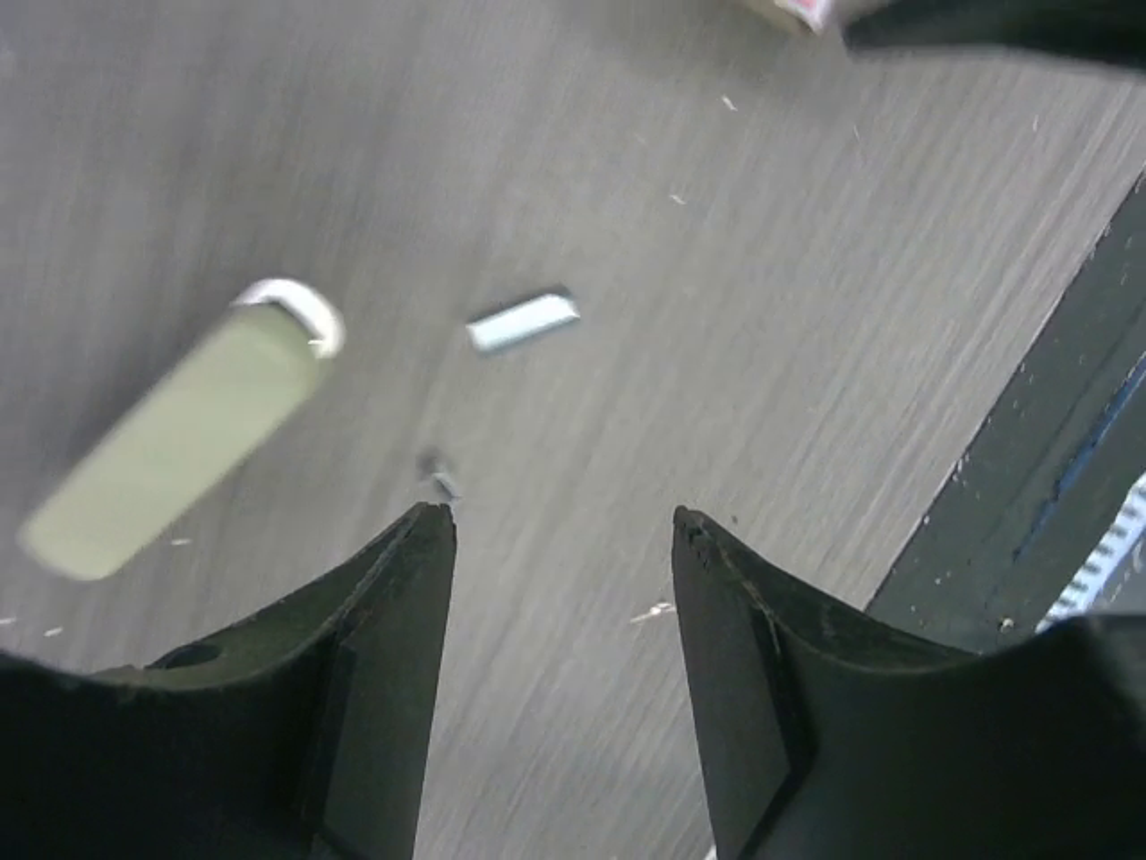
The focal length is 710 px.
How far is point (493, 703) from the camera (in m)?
0.30
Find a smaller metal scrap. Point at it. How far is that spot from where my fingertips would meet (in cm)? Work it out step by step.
Where the fingertips would meet: at (558, 520), depth ≈ 14.9 cm
Smaller metal scrap: at (514, 323), depth ≈ 24.1 cm
Forward = object depth - fingertip depth = 24.1 - 14.9 = 9.2 cm
Right of the fingertips ≈ -1.7 cm
Down from the fingertips ≈ -5.6 cm
Distance = sqrt(forward^2 + right^2 + down^2) = sqrt(9.2^2 + (-1.7)^2 + (-5.6)^2) = 10.9 cm
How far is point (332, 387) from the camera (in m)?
0.24
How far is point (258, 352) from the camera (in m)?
0.17
